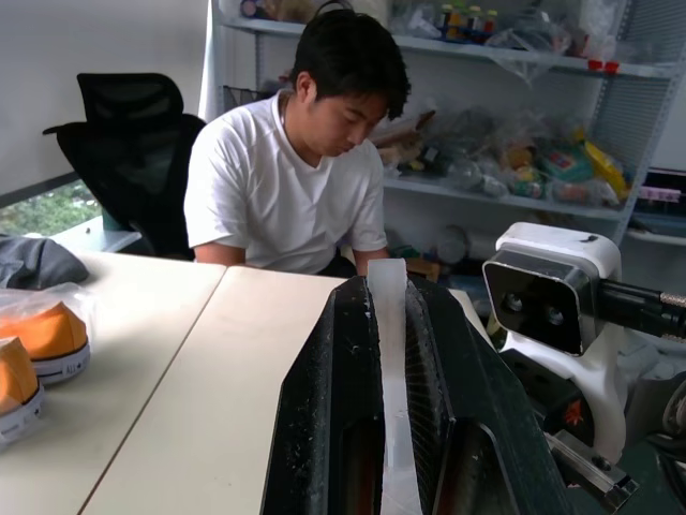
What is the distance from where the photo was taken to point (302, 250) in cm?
98.4

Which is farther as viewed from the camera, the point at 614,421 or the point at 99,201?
the point at 99,201

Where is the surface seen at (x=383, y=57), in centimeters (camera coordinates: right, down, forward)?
(7.0, -34.0, 70.1)

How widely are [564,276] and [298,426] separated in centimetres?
13.1

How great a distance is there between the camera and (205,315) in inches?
21.17

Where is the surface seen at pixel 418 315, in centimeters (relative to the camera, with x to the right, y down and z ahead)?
(1.4, 1.0, 7.8)

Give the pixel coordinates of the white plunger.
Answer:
[390, 353]

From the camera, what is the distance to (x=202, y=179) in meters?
0.827

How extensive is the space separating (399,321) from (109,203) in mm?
1139

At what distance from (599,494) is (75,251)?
2.327ft

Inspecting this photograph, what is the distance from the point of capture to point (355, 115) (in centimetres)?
74.9

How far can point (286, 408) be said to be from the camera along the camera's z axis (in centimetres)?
6.3

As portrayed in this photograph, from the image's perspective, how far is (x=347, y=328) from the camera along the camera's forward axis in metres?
0.074

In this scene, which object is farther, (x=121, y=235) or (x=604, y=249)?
(x=121, y=235)

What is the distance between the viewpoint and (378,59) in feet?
2.293

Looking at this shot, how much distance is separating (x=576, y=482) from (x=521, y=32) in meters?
1.476

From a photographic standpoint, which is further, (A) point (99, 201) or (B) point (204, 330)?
(A) point (99, 201)

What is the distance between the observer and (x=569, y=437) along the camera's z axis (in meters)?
0.156
